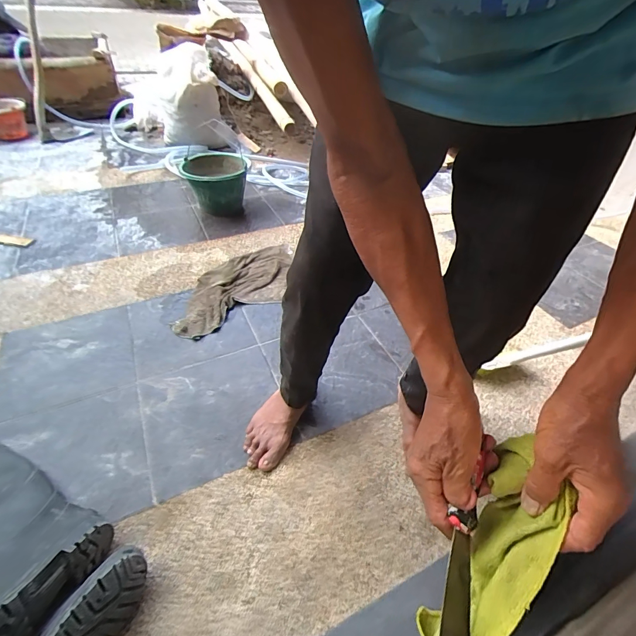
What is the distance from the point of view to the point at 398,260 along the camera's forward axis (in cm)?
32.4

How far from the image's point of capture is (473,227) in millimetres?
434

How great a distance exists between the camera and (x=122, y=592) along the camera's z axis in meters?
0.52

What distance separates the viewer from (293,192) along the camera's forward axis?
5.305ft

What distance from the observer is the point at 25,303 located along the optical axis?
1008 millimetres

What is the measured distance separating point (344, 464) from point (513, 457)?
0.43 m

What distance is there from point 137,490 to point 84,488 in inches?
3.81

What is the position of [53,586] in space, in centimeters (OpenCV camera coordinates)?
(-37.1, 37.6, 50.9)

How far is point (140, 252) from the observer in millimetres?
1226

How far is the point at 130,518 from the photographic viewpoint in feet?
2.08

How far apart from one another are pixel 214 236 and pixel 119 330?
52.1 cm

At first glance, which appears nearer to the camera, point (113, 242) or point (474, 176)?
point (474, 176)

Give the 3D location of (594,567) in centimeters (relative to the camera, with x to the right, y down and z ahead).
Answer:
(26.7, 24.0, 34.8)

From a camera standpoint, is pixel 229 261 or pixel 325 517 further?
pixel 229 261

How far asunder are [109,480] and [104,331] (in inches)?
16.27

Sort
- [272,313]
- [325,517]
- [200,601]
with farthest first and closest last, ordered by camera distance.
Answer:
[272,313], [325,517], [200,601]

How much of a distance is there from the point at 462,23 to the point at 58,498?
0.87 metres

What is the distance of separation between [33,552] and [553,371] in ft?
3.67

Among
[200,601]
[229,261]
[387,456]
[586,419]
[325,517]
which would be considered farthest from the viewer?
[229,261]

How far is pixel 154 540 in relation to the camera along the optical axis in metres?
0.61

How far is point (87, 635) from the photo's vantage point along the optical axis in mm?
483

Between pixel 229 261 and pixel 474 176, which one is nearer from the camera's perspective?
pixel 474 176

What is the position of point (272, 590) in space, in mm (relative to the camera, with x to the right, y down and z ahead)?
(-72, 429, 573)
